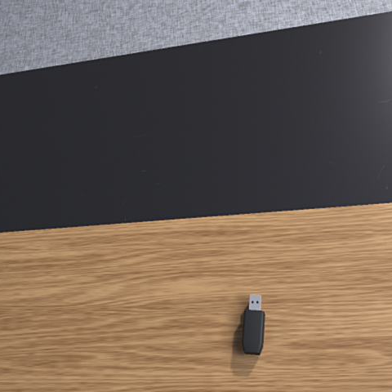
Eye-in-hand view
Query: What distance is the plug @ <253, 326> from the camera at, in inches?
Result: 16.0 in
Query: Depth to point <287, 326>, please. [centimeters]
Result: 41.4 cm
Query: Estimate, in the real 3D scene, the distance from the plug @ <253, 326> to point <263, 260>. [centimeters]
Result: 5.5 cm
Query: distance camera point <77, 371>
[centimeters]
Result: 42.4 cm
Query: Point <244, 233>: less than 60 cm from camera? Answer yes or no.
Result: Yes
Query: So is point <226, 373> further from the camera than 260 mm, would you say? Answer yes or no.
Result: Yes
